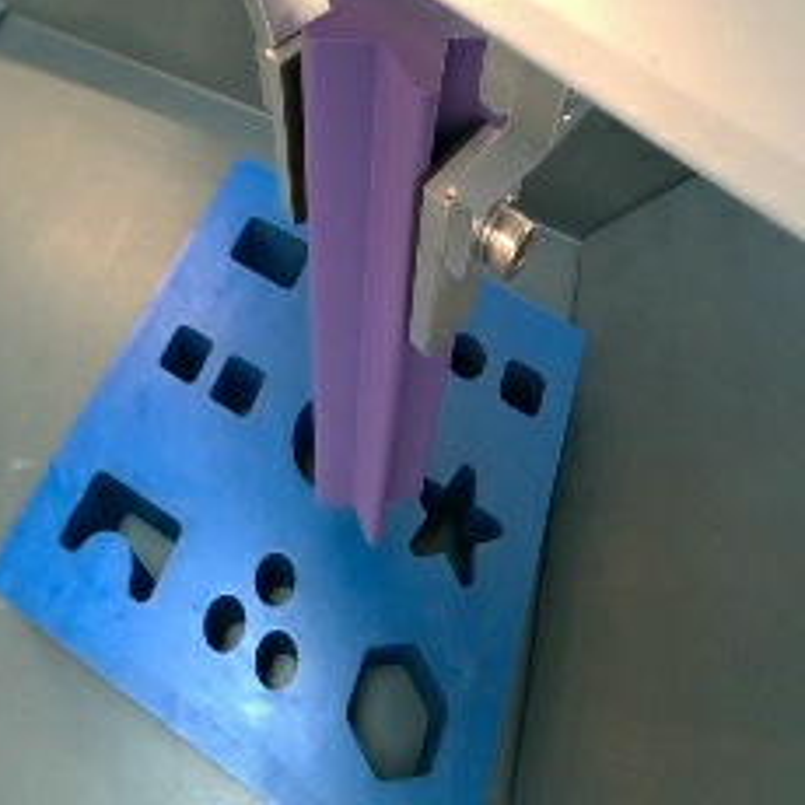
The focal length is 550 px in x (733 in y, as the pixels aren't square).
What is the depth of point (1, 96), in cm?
43.9
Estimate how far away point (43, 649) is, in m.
0.282
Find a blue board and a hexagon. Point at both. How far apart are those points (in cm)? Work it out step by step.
Blue board: pixel (215, 561), depth ≈ 25.3 cm
Hexagon: pixel (397, 708), depth ≈ 27.7 cm
Difference across the image ≈ 10.7 cm
Depth difference = 27.7 - 25.3 = 2.4 cm
Total distance = sqrt(difference across the image^2 + depth difference^2) = sqrt(10.7^2 + 2.4^2) = 11.0 cm
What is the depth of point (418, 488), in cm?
20.9
